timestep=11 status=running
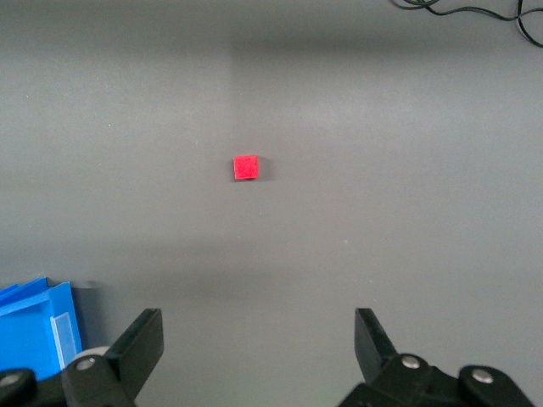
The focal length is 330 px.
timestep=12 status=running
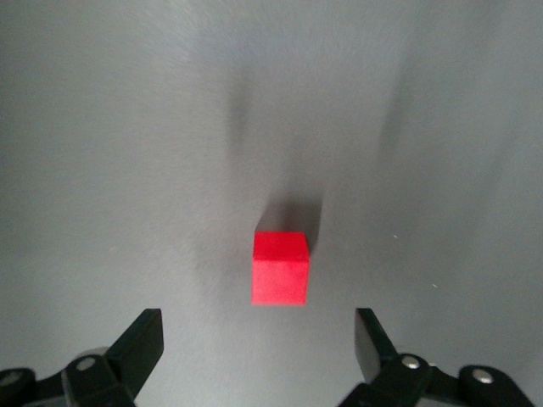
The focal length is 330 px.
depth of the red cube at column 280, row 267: 20 cm
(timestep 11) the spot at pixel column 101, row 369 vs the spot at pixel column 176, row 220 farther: the spot at pixel column 176, row 220
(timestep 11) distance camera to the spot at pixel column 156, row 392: 65 cm
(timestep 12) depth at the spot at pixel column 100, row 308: 26 cm
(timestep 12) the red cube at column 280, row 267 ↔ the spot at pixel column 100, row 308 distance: 16 cm
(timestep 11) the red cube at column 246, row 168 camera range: 54 cm
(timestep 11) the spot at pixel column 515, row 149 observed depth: 54 cm
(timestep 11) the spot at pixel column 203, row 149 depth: 56 cm
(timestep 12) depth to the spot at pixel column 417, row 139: 21 cm
